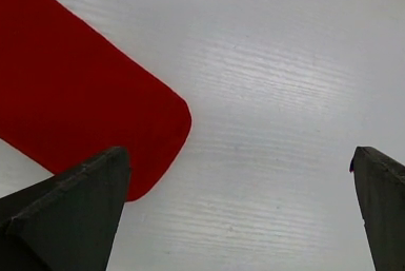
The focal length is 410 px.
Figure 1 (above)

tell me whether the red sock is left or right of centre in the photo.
left
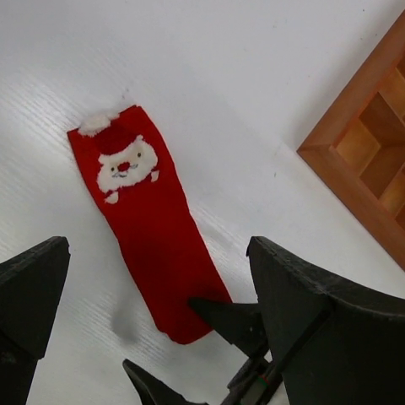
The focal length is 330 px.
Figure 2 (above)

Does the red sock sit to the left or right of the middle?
left
